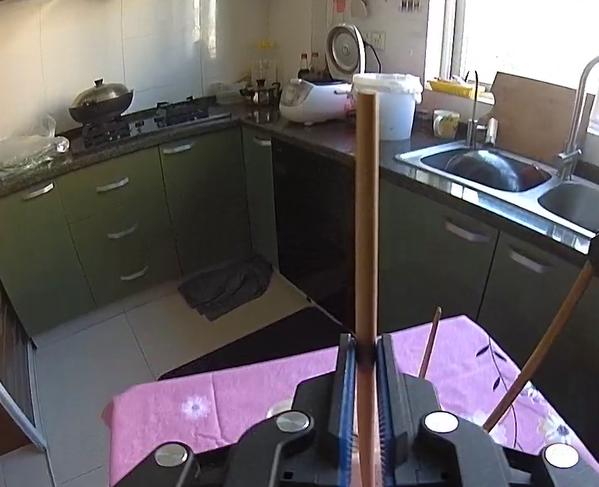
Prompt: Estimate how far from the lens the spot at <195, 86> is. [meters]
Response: 2.034 meters

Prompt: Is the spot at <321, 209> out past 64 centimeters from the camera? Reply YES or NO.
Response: YES

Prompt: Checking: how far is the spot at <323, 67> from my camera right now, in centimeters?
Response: 183.3 centimeters

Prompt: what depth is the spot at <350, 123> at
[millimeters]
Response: 1484 millimeters

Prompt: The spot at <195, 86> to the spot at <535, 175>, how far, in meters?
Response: 1.806 meters

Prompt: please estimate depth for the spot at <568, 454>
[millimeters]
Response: 54 millimeters

